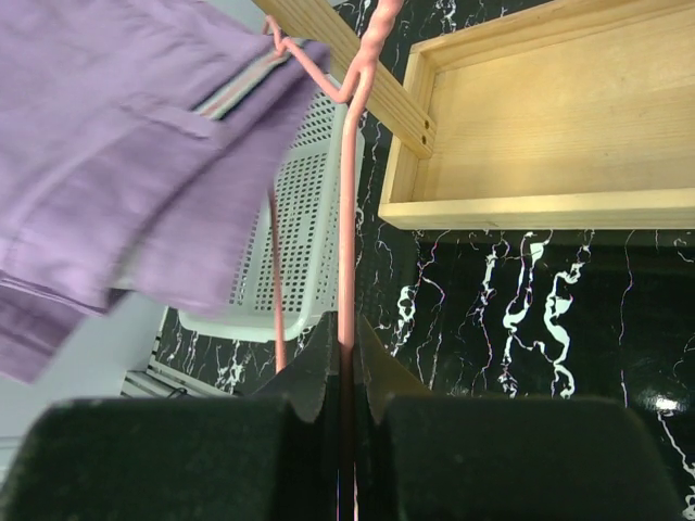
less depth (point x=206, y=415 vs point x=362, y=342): Point x=206, y=415
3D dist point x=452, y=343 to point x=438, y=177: 0.204 m
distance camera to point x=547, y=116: 0.460 m
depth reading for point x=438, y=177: 0.526 m
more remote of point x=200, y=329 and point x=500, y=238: Point x=200, y=329
